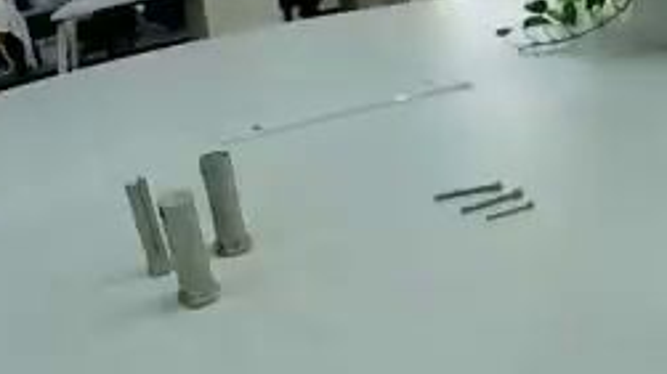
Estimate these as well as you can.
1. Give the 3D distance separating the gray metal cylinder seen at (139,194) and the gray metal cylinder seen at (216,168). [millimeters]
Looks like 49 millimetres.
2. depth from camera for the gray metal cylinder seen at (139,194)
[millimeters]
The gray metal cylinder seen at (139,194) sits about 325 millimetres away.
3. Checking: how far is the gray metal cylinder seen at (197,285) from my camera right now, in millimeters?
Its depth is about 306 millimetres.
